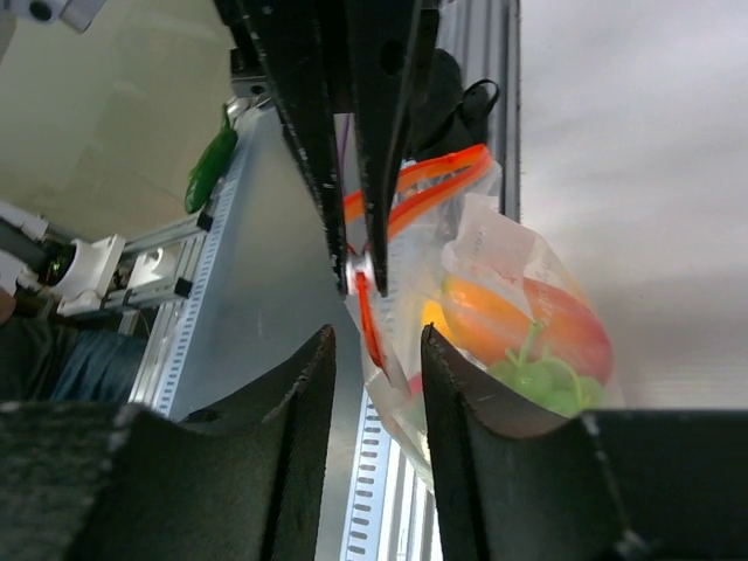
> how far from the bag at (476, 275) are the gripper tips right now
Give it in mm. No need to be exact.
113 millimeters
